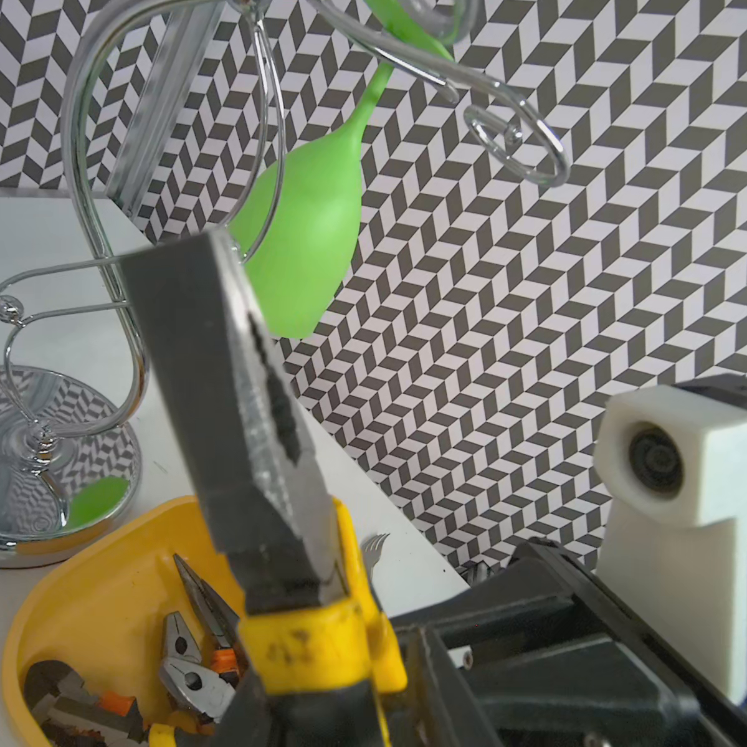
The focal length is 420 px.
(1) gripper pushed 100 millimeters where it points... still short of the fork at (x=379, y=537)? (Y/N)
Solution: Y
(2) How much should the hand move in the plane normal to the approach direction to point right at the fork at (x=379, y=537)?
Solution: Right by 2.4 inches and down by 10.7 inches
